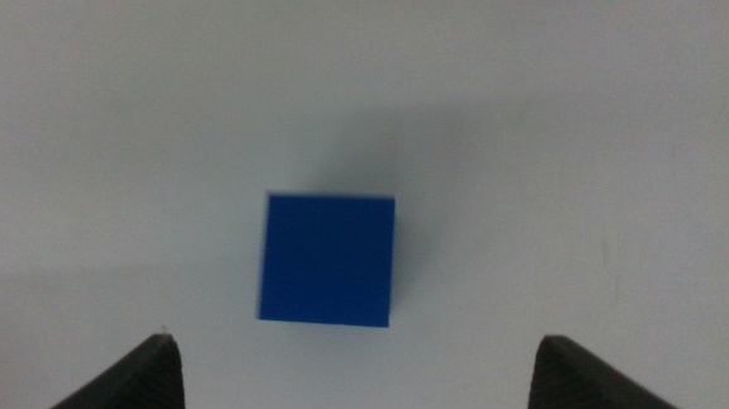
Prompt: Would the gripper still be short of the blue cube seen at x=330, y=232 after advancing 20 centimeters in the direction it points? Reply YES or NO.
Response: NO

